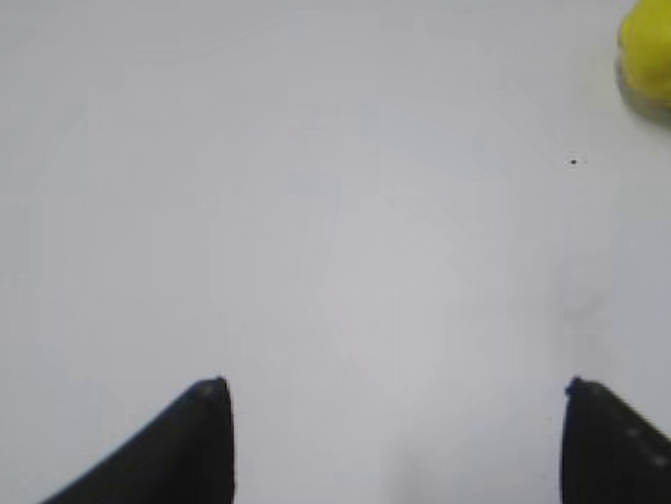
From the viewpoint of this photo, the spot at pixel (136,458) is 93 mm away.
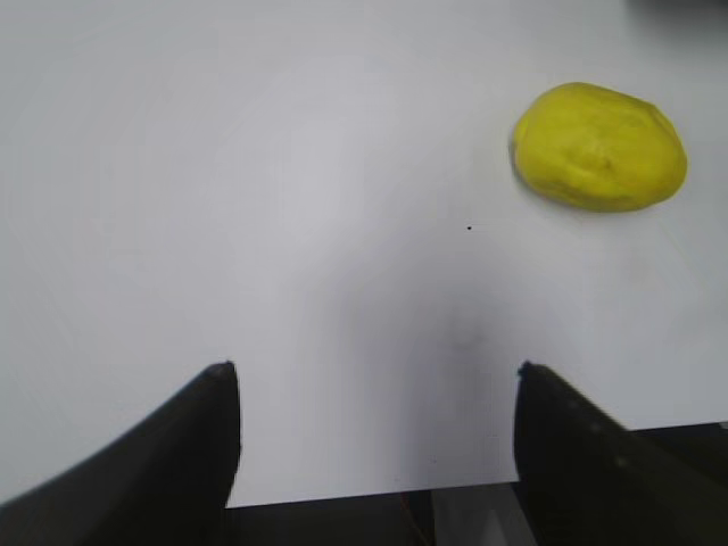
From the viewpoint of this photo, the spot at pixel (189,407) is 97 mm away.
